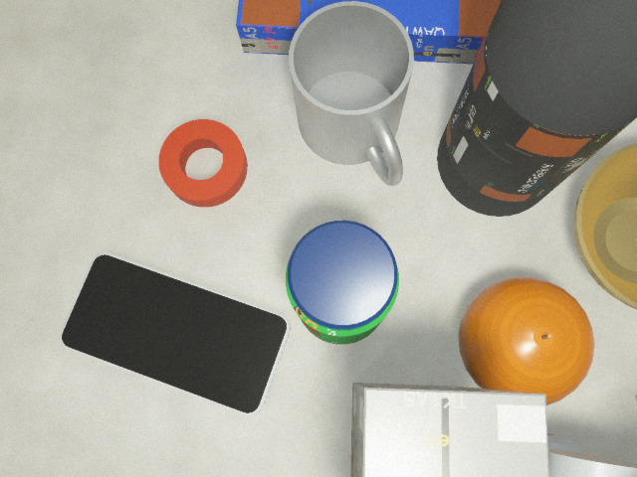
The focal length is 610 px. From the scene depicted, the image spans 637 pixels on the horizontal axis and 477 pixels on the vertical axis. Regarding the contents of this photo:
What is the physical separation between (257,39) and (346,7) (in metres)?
0.10

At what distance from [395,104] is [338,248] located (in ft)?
0.37

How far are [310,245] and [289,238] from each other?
4.84 inches

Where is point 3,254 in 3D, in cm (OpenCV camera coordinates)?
(-23.3, 1.2, 45.4)

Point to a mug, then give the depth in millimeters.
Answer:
(352, 77), 472 millimeters

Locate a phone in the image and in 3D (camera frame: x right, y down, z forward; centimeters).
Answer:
(176, 333), at (-9.9, 6.6, 42.9)

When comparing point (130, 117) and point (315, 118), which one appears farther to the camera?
point (130, 117)

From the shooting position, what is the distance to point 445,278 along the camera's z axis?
44.0 cm

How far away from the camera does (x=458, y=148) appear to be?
1.290 ft

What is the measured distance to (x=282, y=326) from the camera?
16.84 inches

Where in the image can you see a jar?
(341, 281)

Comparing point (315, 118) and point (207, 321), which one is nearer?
point (315, 118)

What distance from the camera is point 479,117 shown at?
13.39 inches

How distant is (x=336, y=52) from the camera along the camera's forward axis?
44.3 centimetres

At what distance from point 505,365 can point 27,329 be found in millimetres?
329

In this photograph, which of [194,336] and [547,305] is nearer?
[547,305]

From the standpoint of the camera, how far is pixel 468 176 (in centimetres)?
40.4

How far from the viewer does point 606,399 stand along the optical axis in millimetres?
418

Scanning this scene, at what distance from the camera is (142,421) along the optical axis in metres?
0.42

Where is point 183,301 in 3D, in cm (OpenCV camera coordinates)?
(-9.5, 4.5, 43.4)
